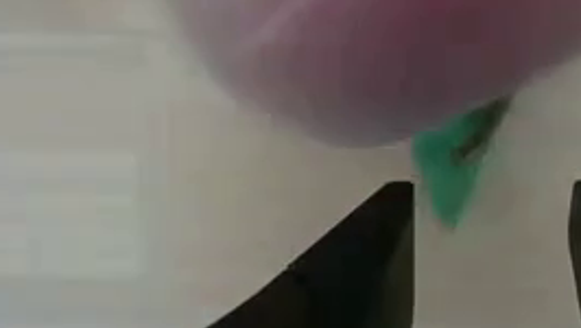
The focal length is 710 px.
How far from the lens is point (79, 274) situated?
0.172 meters

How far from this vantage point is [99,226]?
16.9 centimetres

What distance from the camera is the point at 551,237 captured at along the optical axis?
15.5cm

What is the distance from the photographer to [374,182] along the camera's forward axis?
0.158m

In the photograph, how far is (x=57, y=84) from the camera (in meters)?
0.165

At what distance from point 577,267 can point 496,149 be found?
0.060 metres

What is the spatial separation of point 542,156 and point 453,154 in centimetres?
2.0

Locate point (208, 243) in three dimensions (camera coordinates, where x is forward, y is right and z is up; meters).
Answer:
(0.166, -0.017, -0.017)

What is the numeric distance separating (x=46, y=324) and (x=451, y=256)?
9.2cm

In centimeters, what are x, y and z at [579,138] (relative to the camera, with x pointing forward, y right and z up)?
(15.1, 6.5, 0.5)

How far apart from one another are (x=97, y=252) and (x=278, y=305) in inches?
4.25

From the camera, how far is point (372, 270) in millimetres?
81

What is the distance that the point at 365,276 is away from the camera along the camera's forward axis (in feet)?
0.257

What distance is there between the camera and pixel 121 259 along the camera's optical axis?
0.557 ft

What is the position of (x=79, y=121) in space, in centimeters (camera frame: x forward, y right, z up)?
(16.6, -4.5, 1.0)

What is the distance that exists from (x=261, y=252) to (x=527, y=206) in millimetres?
61

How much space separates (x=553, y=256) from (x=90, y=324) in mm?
106

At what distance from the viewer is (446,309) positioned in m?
0.161
